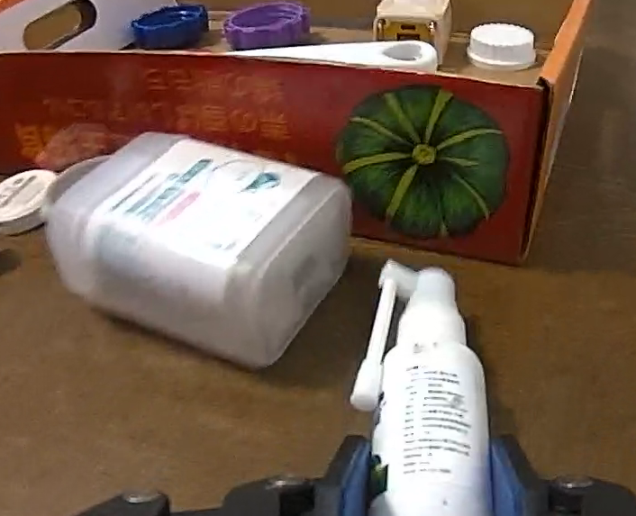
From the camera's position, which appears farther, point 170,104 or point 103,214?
point 170,104

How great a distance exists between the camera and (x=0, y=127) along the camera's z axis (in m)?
0.295

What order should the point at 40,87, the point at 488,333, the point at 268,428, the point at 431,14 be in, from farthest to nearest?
the point at 431,14 → the point at 40,87 → the point at 488,333 → the point at 268,428

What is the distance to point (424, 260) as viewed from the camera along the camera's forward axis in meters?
0.235

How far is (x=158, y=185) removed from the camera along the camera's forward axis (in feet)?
0.689

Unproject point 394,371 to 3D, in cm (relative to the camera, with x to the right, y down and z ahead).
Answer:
(1.7, 2.6, 15.1)

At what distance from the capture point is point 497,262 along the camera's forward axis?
0.230 metres

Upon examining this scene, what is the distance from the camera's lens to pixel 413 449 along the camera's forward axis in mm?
125

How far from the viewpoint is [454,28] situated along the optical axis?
1.317 ft

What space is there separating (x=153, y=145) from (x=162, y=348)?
0.070 metres

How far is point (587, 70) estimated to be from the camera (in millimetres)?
363

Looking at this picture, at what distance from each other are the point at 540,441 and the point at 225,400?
0.299ft

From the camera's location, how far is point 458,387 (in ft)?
0.461

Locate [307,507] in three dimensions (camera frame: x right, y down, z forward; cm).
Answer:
(-0.2, 3.8, 9.8)

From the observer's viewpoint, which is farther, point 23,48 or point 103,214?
point 23,48

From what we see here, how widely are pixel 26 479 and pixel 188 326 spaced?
6.8 centimetres

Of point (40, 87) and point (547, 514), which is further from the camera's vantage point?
point (40, 87)

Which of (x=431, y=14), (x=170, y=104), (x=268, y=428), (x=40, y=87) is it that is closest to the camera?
(x=268, y=428)

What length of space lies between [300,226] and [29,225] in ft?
0.484

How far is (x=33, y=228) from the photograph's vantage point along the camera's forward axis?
27.8 cm

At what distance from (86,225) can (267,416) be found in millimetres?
80

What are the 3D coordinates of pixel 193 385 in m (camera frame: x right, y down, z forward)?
(-0.039, 0.038, 0.200)

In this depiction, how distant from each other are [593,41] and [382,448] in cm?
36.8
